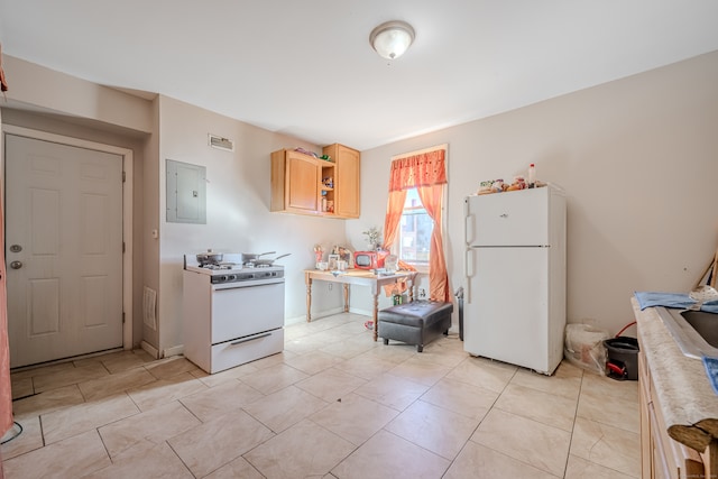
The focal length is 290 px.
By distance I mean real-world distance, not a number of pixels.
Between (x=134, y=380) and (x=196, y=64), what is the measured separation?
8.95 ft

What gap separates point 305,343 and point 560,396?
7.91 feet

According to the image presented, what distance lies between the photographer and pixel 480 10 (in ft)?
6.13

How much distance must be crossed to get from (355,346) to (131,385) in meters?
2.02

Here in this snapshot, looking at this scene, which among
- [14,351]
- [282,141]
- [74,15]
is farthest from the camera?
[282,141]

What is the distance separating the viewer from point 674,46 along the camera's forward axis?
223 centimetres

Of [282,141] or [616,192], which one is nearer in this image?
[616,192]

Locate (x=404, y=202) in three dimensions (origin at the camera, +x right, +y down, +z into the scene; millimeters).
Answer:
(646, -526, 4141)

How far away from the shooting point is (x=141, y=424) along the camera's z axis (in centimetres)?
187

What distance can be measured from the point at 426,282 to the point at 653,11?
3.09 meters

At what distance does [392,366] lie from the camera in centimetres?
275

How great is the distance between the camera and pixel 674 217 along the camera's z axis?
2451 mm

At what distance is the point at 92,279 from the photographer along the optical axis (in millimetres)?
3041

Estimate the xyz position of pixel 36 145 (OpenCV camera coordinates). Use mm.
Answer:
(-3003, -877, 2713)

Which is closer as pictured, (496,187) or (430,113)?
(496,187)

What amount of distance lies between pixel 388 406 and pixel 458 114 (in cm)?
312

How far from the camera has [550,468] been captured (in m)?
1.50

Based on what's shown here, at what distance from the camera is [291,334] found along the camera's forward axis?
366 centimetres

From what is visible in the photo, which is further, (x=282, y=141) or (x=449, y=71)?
(x=282, y=141)

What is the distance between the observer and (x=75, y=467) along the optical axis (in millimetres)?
1521

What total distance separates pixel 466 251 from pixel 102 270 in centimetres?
380

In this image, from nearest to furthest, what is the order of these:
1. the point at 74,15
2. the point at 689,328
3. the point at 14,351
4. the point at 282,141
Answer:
the point at 689,328 → the point at 74,15 → the point at 14,351 → the point at 282,141

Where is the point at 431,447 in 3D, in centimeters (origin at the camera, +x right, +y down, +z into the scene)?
(41, 119, 167)
